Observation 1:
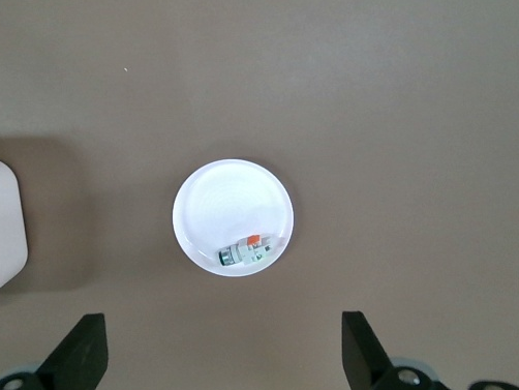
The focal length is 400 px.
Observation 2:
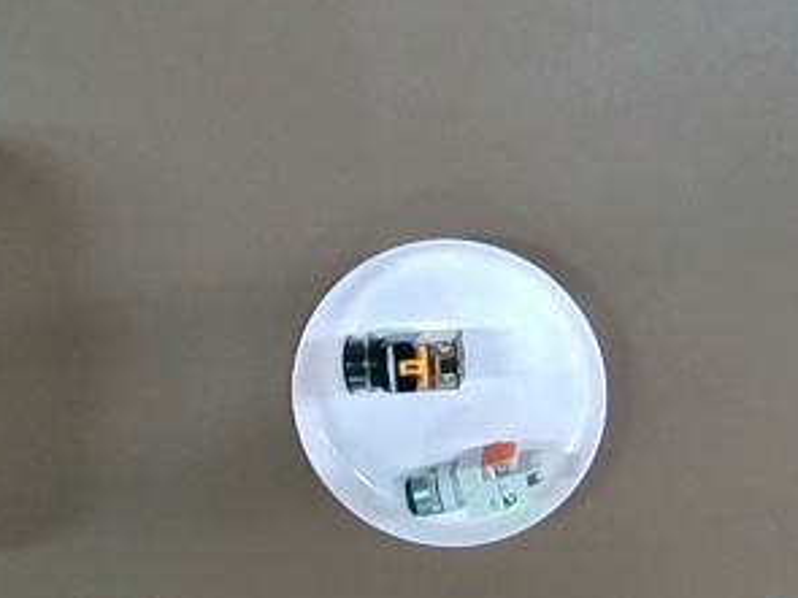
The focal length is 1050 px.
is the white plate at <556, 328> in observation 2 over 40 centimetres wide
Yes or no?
no

